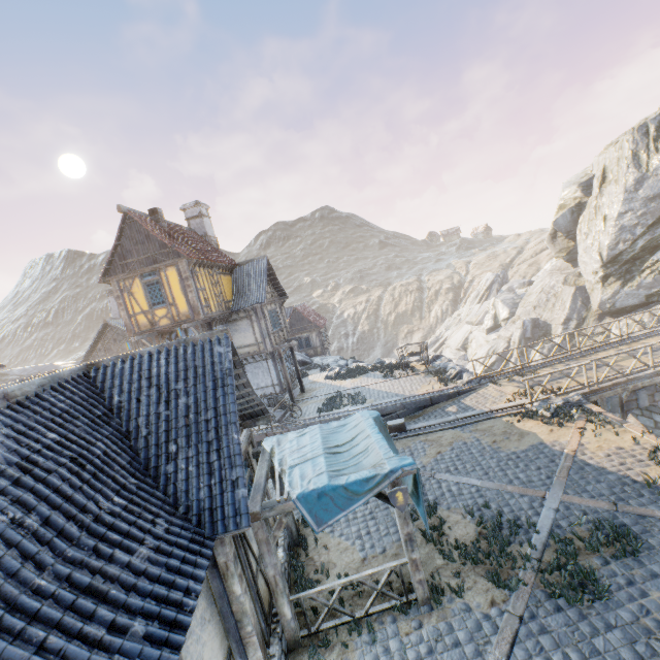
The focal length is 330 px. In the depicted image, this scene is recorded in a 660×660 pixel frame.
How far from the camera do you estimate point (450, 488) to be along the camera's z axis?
10.1m

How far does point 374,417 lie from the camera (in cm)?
901

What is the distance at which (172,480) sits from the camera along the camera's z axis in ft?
18.6

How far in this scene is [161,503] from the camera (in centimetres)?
529

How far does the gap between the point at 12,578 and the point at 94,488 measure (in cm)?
146

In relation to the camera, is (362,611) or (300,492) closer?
(300,492)

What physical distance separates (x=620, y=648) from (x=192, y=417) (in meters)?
8.13

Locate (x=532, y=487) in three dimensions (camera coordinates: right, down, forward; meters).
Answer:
(5.68, 4.41, 9.26)

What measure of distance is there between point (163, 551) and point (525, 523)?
8149 mm

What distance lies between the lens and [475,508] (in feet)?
29.5

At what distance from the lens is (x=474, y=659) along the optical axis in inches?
223

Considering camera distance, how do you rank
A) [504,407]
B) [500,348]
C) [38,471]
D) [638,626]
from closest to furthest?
[38,471], [638,626], [504,407], [500,348]

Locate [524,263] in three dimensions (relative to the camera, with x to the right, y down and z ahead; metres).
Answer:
(35.01, -11.98, 59.44)

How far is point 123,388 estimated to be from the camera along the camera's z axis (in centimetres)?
675

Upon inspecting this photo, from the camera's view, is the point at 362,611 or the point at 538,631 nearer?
the point at 538,631

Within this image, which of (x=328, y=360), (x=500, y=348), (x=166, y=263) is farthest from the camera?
(x=500, y=348)

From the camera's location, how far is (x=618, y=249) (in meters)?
26.6

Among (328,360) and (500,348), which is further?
(500,348)

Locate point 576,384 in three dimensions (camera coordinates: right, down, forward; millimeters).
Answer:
(10829, 2374, 14469)

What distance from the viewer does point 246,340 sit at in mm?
20875

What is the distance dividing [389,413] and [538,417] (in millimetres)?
6979

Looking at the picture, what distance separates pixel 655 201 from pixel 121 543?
35268 millimetres

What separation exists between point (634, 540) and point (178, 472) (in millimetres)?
9189
